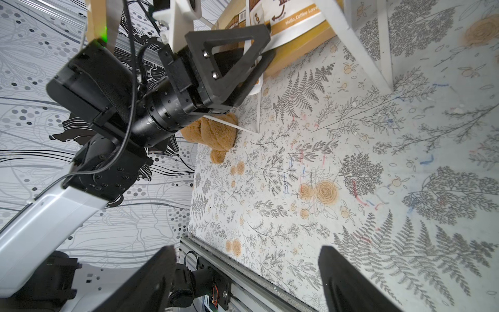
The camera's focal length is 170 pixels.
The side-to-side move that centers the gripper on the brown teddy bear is 11.5 cm to the left.
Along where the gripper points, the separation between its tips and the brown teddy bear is 41.7 cm.
